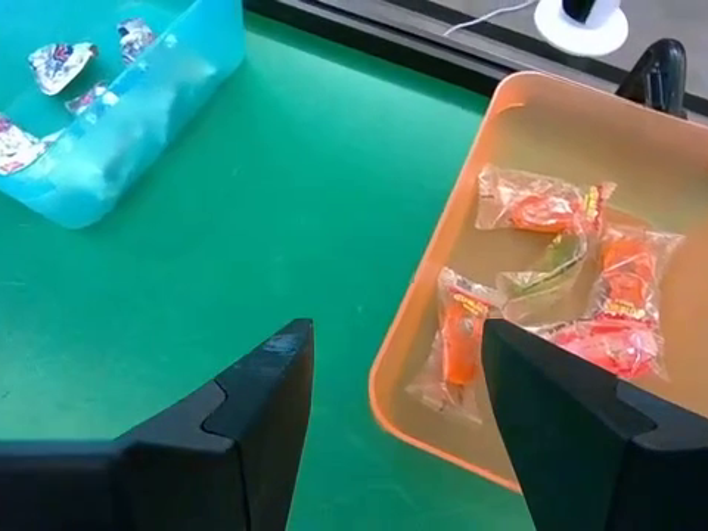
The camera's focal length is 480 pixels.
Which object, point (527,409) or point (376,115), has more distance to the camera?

Point (376,115).

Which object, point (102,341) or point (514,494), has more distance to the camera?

Point (102,341).

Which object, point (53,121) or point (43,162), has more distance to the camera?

Point (53,121).

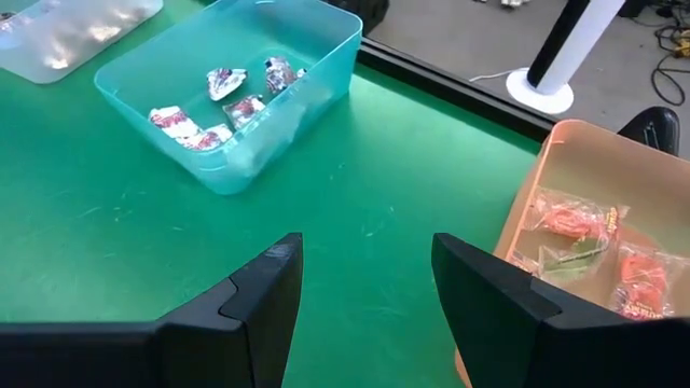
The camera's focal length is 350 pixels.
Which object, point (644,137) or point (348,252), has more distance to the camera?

Point (644,137).

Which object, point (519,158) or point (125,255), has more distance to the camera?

Point (519,158).

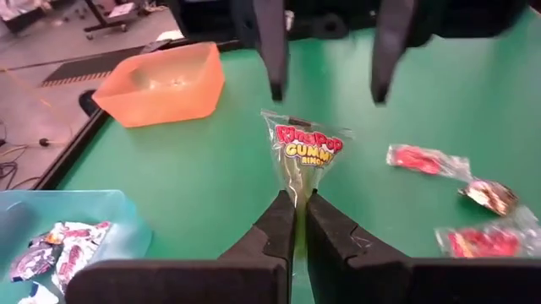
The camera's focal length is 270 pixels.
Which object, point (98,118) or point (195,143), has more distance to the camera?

Point (98,118).

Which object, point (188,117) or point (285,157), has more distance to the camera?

Point (188,117).

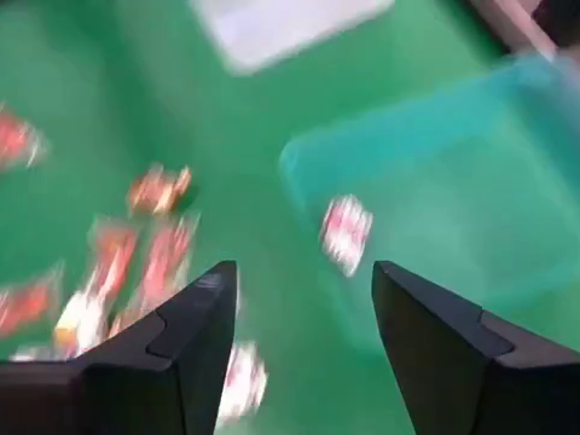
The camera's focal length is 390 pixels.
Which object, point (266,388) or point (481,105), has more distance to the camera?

Point (481,105).

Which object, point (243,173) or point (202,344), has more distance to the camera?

Point (243,173).

